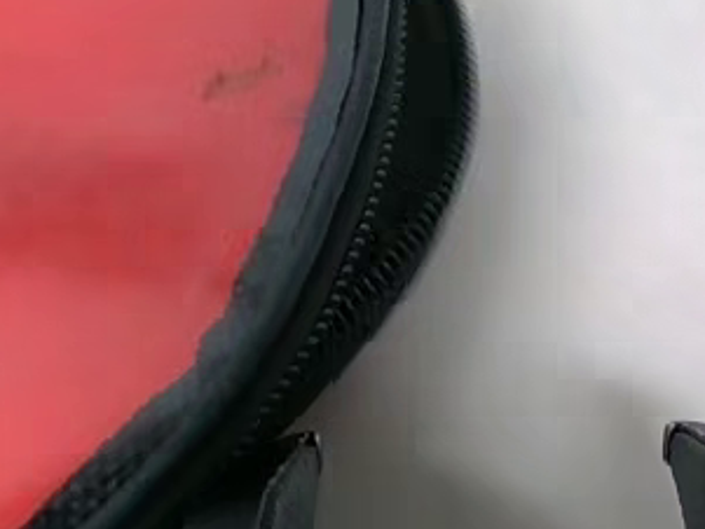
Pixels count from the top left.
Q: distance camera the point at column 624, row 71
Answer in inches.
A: 5.8 inches
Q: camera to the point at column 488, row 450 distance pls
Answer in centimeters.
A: 11.8 centimeters
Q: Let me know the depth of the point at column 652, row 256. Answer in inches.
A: 5.2 inches
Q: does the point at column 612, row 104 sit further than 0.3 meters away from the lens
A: no
